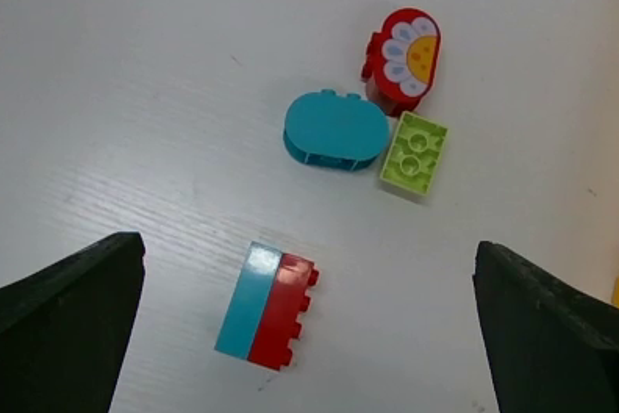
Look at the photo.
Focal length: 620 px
Q1. Image-space vertical direction of the joined teal-and-red studded brick seen at (266, 305) relative to the teal rounded brick seen at (333, 129): up or down? Format: JSON
A1. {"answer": "down"}

Q2. Without touching the camera, which way should the small light green square brick seen at (415, 150) be moved sideways so that it's centred horizontally in the frame? Format: JSON
A2. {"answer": "left"}

Q3. In which horizontal direction in the image should the gripper be moved to increase its clearance from the joined teal-and-red studded brick seen at (266, 305)? Format: JSON
A3. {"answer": "right"}

Q4. Vertically in the frame, which direction is the small light green square brick seen at (415, 150) from the joined teal-and-red studded brick seen at (266, 305): down or up? Format: JSON
A4. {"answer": "up"}

